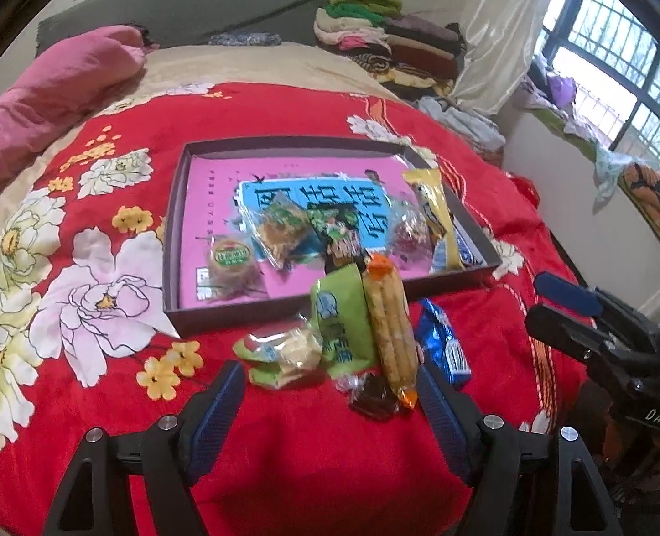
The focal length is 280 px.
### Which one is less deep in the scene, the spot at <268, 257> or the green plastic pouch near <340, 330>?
The green plastic pouch near <340, 330> is nearer.

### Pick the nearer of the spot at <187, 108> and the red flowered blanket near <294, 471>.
Going with the red flowered blanket near <294, 471>.

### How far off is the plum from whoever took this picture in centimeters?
I can't see the plum here.

